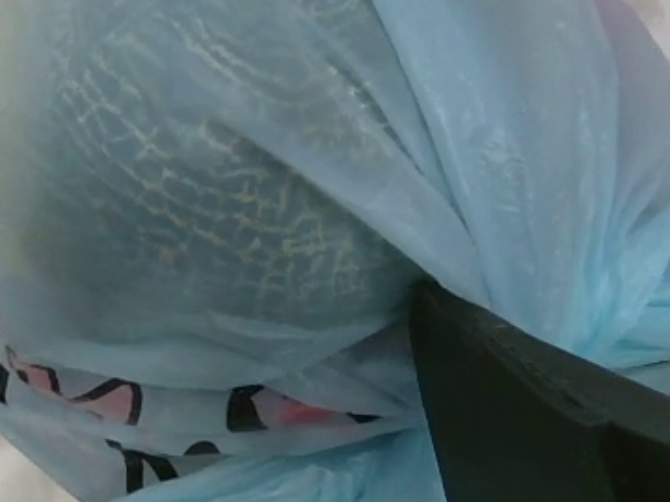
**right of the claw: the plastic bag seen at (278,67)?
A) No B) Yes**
B) Yes

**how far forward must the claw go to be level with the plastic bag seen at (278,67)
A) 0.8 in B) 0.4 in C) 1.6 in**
A) 0.8 in

